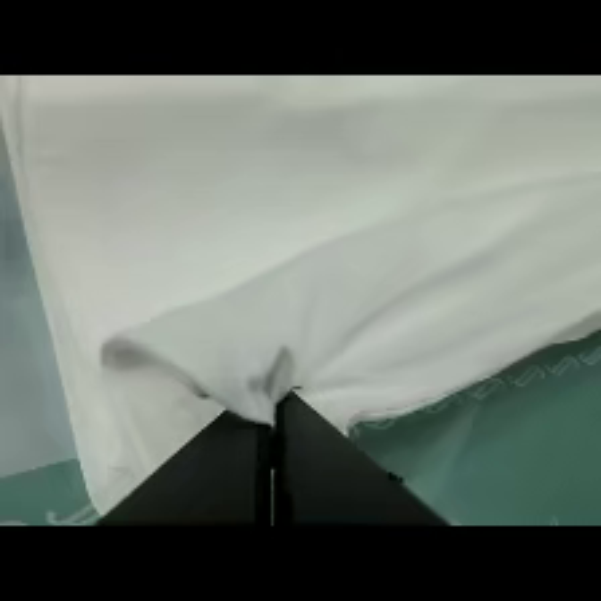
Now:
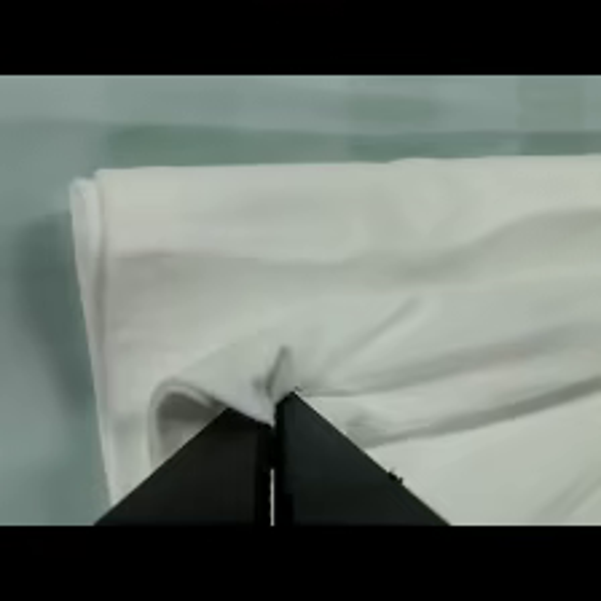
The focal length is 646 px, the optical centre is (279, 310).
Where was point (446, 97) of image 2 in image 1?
out of view
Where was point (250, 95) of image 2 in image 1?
out of view
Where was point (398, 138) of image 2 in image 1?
out of view
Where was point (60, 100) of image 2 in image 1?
out of view
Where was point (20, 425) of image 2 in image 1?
out of view
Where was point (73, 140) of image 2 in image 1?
out of view
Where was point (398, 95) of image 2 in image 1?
out of view
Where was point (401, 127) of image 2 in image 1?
out of view
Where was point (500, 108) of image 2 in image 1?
out of view
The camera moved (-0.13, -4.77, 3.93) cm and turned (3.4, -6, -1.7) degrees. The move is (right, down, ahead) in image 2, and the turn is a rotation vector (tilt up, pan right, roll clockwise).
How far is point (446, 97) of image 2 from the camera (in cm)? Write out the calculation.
In image 1: out of view, so can't triangulate
Depth ≈ 22.4 cm
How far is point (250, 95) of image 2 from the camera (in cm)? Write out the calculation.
In image 1: out of view, so can't triangulate
Depth ≈ 19.0 cm
